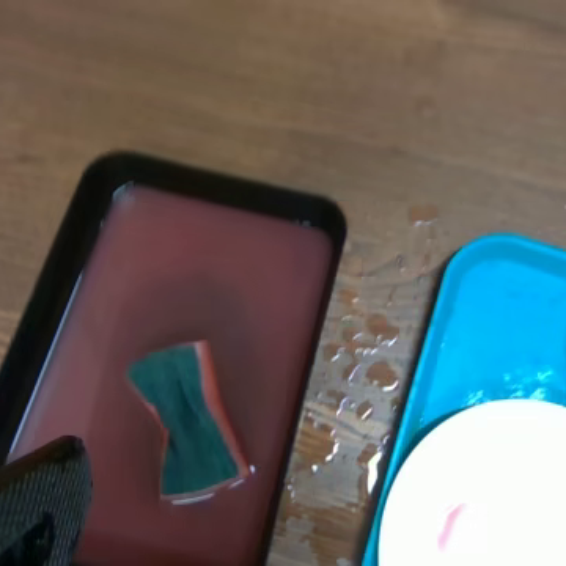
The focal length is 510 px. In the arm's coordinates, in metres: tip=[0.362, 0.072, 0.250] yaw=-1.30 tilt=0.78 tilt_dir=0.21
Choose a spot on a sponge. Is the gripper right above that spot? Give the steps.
Sponge: at (170, 374)
Spot straight below the gripper: (313, 458)
Gap right in the picture: about -0.091 m
Gap up in the picture: about 0.049 m
Picture right, in the arm's axes = (cos(yaw), sin(yaw)) = (cos(-1.30), sin(-1.30)) = (0.267, -0.964)
Picture up, in the arm's axes = (-sin(yaw), cos(yaw)) = (0.964, 0.267)
Move = gap right * picture right + gap up * picture up = -0.091 * (0.267, -0.964) + 0.049 * (0.964, 0.267) = (0.023, 0.101) m
Goal = tip + move = (0.362, 0.072) + (0.023, 0.101) = (0.385, 0.173) m
Length of the move = sqrt(0.023^2 + 0.101^2) = 0.104 m
Lined up (within 0.02 m)? 0.104 >= 0.02, so no
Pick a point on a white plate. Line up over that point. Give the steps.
White plate: at (485, 494)
Spot straight below the gripper: (313, 458)
Gap right in the picture: about 0.113 m
Gap up in the picture: about -0.021 m
Picture right, in the arm's axes = (cos(yaw), sin(yaw)) = (cos(-1.30), sin(-1.30)) = (0.267, -0.964)
Picture up, in the arm's axes = (-sin(yaw), cos(yaw)) = (0.964, 0.267)
Move = gap right * picture right + gap up * picture up = 0.113 * (0.267, -0.964) + (-0.021) * (0.964, 0.267) = (0.010, -0.115) m
Goal = tip + move = (0.362, 0.072) + (0.010, -0.115) = (0.372, -0.043) m
Length of the move = sqrt(0.010^2 + (-0.115)^2) = 0.115 m
Lined up to begin with (within 0.02 m)? 0.115 >= 0.02, so no
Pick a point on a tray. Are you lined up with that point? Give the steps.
Tray: at (510, 343)
Spot straight below the gripper: (313, 458)
Gap right in the picture: about 0.139 m
Gap up in the picture: about 0.080 m
Picture right, in the arm's axes = (cos(yaw), sin(yaw)) = (cos(-1.30), sin(-1.30)) = (0.267, -0.964)
Picture up, in the arm's axes = (-sin(yaw), cos(yaw)) = (0.964, 0.267)
Move = gap right * picture right + gap up * picture up = 0.139 * (0.267, -0.964) + 0.080 * (0.964, 0.267) = (0.114, -0.113) m
Goal = tip + move = (0.362, 0.072) + (0.114, -0.113) = (0.476, -0.041) m
Length of the move = sqrt(0.114^2 + (-0.113)^2) = 0.161 m
Lined up (within 0.02 m)? 0.161 >= 0.02, so no
